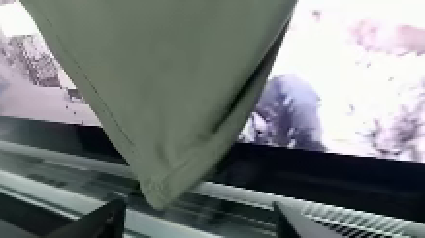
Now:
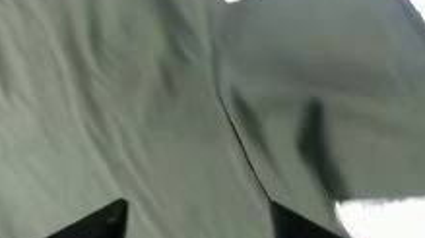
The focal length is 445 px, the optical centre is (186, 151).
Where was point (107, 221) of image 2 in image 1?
on the gripper
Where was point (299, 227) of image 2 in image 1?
on the gripper
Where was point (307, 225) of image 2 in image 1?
on the gripper
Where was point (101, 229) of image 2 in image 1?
on the gripper
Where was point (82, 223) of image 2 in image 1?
on the gripper
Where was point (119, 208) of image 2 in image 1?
on the gripper
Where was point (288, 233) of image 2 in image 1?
on the gripper
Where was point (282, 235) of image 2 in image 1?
on the gripper
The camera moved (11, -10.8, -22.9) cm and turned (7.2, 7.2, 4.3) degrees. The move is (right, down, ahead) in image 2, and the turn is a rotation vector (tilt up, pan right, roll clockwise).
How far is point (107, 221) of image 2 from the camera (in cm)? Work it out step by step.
In image 1: it moves with the camera, so can't triangulate
Depth ~ 16.7 cm
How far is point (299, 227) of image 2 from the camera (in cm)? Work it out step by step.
In image 1: it moves with the camera, so can't triangulate
Depth ~ 16.3 cm
